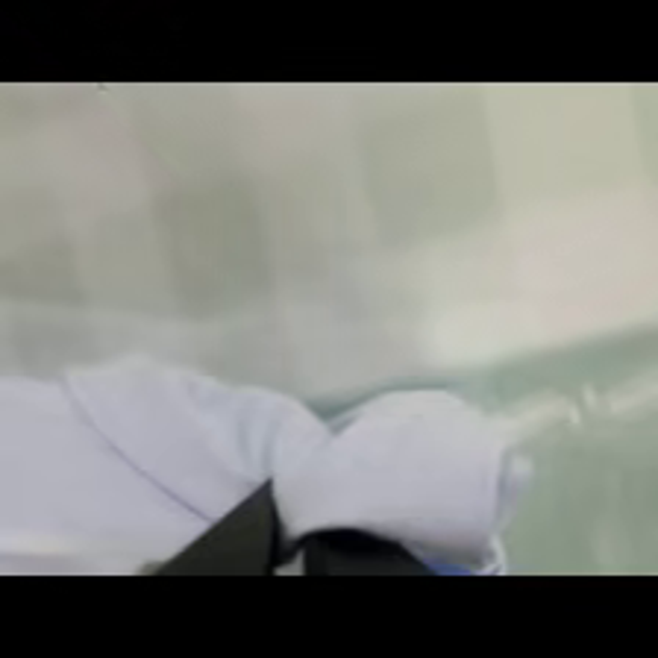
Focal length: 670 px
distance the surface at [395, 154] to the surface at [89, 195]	12 cm
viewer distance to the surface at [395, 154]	22 cm
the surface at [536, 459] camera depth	23 cm
